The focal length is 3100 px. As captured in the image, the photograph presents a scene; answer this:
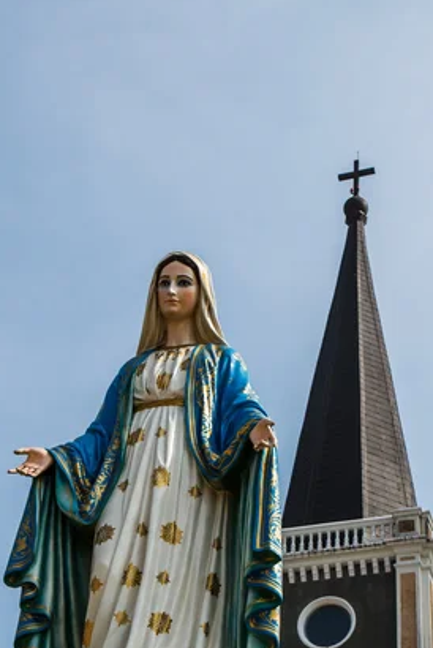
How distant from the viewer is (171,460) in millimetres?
14744

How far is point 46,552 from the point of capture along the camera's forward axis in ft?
47.9

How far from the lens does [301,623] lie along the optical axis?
7175cm

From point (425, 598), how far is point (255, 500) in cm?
5647

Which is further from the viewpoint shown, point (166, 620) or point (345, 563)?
point (345, 563)

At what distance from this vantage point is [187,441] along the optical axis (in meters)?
14.8

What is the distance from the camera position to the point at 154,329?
53.1ft

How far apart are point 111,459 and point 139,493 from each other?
451 mm

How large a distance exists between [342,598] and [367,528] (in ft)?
8.35

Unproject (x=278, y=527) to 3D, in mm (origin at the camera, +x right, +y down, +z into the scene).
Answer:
(284, 924, 14086)

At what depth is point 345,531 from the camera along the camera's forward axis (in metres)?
74.2

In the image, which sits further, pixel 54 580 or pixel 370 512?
pixel 370 512

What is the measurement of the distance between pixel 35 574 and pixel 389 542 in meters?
57.7

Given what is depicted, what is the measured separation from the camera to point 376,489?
77785 mm

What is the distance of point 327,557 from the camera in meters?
73.0

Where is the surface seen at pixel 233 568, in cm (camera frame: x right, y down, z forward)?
(8, 113, 1433)

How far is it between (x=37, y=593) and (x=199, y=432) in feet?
3.80

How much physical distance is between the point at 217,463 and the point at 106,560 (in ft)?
2.41

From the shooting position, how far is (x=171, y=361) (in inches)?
617

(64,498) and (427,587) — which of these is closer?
(64,498)

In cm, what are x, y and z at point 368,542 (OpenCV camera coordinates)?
(357, 513, 7252)
